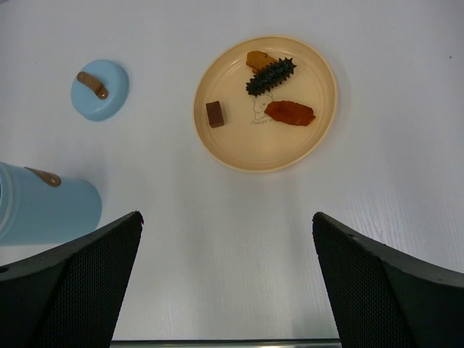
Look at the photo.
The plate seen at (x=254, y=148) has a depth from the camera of 40.2 centimetres.
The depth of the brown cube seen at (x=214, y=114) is 41.5 centimetres.
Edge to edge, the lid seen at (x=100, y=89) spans 10.7 centimetres.
